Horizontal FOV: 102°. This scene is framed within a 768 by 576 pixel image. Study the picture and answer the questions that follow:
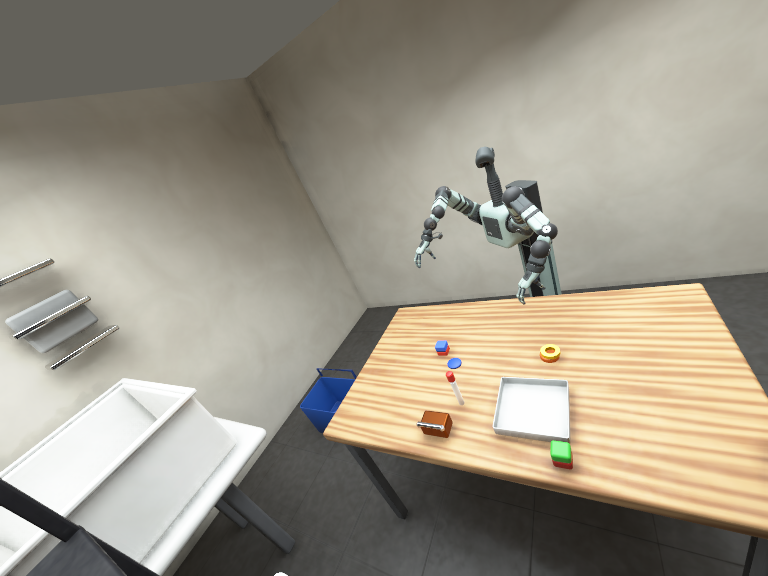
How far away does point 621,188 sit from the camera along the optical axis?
6.919ft

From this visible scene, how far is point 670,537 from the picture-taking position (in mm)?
1227

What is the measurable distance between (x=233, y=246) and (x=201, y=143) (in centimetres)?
79.9

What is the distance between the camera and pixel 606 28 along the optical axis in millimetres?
1722

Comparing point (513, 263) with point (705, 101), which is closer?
point (705, 101)

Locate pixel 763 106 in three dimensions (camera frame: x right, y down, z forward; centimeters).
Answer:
(201.4, -96.3, 165.1)

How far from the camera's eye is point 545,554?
133.1 cm

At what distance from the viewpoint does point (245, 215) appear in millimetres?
2614

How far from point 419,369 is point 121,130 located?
91.84 inches

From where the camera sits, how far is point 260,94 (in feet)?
9.218

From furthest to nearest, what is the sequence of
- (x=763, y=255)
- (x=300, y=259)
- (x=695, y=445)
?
1. (x=300, y=259)
2. (x=763, y=255)
3. (x=695, y=445)

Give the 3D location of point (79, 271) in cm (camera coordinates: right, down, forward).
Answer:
(-169.1, -9.2, 172.8)

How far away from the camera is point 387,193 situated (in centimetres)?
285.4

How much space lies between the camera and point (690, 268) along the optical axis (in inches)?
87.02

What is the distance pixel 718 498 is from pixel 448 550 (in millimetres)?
1181

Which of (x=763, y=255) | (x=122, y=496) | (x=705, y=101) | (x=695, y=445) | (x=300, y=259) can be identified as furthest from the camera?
(x=300, y=259)

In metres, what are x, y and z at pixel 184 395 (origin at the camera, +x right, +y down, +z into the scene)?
(-0.817, 0.440, 1.274)

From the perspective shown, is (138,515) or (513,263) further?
(513,263)

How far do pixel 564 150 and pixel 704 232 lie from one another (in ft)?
3.479

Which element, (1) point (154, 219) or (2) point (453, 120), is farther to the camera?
(2) point (453, 120)

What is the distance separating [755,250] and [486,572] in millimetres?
2532

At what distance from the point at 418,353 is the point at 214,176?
6.913ft

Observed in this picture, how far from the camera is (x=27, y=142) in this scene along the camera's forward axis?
1616 millimetres
